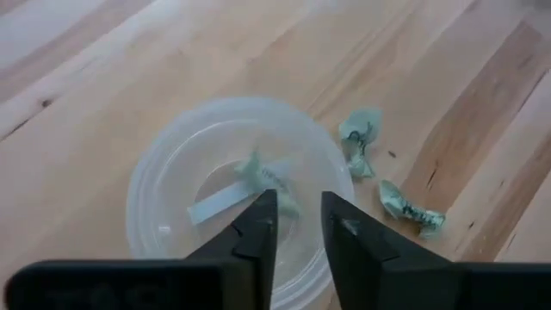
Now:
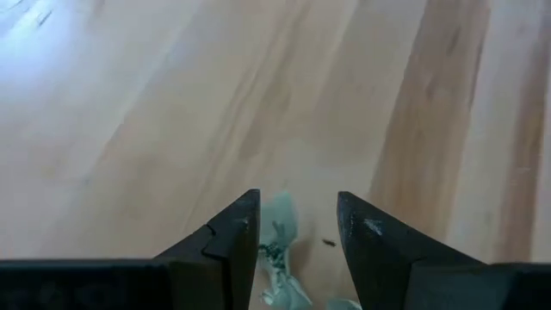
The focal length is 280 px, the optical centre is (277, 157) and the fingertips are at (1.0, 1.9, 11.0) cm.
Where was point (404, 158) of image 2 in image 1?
[459, 124]
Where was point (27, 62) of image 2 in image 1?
out of view
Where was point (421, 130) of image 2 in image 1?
[477, 112]
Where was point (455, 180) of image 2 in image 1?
[489, 151]
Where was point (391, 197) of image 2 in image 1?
[441, 143]
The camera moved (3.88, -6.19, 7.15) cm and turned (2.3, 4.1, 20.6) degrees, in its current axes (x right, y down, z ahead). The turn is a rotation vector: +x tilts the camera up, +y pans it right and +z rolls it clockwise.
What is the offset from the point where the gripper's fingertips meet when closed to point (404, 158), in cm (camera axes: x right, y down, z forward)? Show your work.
Same point in image 1: (459, 124)
Lens distortion: small
Without the rotation = (459, 124) rotated by (-2.3, -4.1, -20.6) degrees = (411, 81)
Parallax in y = 81 - 158 = -77 px
Pixels from centre = 81 - 157 = -76 px
Depth = (focal length * move down - pixels from centre * move ahead) / parallax = (280 * (-6.19) - (-76) * 7.15) / (-77) = (-1733.2 - (-543.4)) / (-77) = -1189.8 / (-77) = 15.5 cm
Right of the camera = (x - centre x) * depth / focal length = (404 - 277) * 15.5 / 280 = 7.0 cm
Down from the camera = (y - centre y) * depth / focal length = (158 - 157) * 15.5 / 280 = 0.1 cm
Offset = (right, down, depth) - fingertips = (7.0, 0.1, 15.5) - (1.0, 1.9, 11.0) = (6.0, -1.8, 4.5) cm
Would the fingertips close on that exact spot? no
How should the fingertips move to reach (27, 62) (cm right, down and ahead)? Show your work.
Same point in image 1: out of view, so can't triangulate
Depth ≈ 15.3 cm
Right of the camera ≈ -13.8 cm
Down from the camera ≈ -5.3 cm
Offset = (right, down, depth) - fingertips = (-13.8, -5.3, 15.3) - (1.0, 1.9, 11.0) = (-14.8, -7.2, 4.3) cm
Would the fingertips close on that exact spot? no
